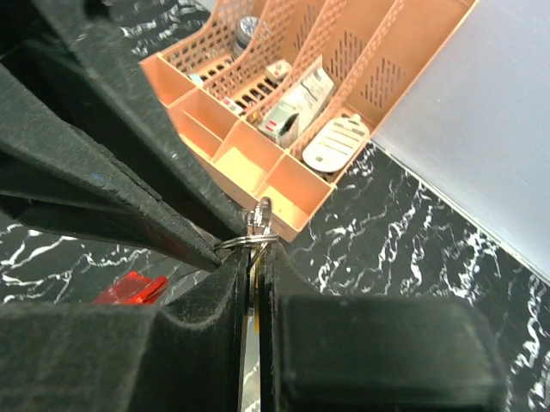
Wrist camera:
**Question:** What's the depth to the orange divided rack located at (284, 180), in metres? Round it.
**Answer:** around 0.51 m

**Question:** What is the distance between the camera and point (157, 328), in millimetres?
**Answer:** around 37 mm

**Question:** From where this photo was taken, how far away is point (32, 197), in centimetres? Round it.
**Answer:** around 11 cm

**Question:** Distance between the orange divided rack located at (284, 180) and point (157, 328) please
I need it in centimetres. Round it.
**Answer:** around 48 cm

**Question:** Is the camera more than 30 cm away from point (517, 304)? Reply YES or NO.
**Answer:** YES

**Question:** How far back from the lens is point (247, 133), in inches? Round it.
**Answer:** around 19 in

